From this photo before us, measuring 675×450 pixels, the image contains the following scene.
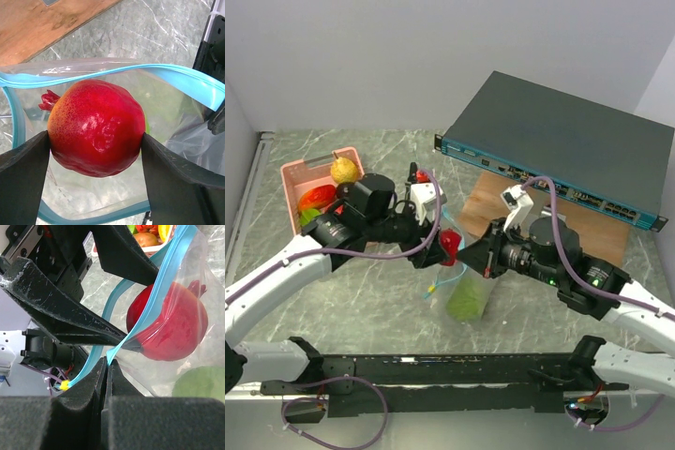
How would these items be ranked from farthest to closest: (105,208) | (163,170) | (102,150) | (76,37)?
(76,37), (105,208), (102,150), (163,170)

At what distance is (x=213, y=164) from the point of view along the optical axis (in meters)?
0.410

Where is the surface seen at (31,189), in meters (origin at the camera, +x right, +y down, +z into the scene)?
(-0.042, 0.040, 0.102)

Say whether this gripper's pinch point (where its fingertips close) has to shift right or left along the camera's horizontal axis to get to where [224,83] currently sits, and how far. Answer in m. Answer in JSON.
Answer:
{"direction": "right", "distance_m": 0.069}

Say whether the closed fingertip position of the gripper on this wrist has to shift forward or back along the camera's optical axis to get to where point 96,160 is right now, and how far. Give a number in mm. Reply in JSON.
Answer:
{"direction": "back", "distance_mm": 23}

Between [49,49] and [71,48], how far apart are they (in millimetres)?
39

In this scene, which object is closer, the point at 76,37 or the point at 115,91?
the point at 115,91

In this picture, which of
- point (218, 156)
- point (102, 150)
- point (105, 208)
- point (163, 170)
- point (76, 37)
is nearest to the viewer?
point (163, 170)

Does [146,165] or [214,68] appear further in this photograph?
[214,68]

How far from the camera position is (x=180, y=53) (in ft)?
1.448

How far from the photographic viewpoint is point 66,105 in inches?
5.07

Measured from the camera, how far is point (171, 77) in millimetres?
103

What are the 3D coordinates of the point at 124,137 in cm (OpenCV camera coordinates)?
(0.8, 1.6, 12.7)

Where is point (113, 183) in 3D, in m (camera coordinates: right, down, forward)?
(0.002, 0.123, 0.350)

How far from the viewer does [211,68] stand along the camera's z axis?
1.456ft

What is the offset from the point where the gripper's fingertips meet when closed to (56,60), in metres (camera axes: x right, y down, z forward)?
(-0.090, -0.112, 0.211)

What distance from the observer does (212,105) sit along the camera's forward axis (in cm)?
10.4

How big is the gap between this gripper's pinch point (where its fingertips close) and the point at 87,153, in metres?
0.026

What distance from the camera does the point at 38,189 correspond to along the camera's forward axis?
113 mm

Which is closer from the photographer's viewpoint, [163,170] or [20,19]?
[163,170]

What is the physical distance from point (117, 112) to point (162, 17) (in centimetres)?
39.8

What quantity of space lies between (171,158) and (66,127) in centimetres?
6.4

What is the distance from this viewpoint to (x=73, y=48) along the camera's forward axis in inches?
14.77

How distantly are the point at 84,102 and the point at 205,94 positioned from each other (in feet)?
0.222

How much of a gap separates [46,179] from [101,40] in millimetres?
274

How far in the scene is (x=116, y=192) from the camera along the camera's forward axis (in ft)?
1.143

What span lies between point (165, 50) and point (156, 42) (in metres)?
0.026
